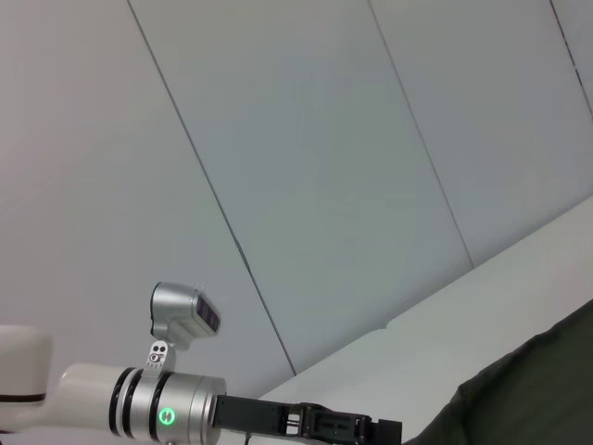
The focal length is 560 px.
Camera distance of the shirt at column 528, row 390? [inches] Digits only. 21.4
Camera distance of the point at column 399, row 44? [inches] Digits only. 38.4
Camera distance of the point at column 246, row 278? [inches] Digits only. 34.4
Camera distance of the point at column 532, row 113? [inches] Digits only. 42.2
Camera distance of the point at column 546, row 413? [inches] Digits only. 19.5
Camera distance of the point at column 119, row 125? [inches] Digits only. 32.0
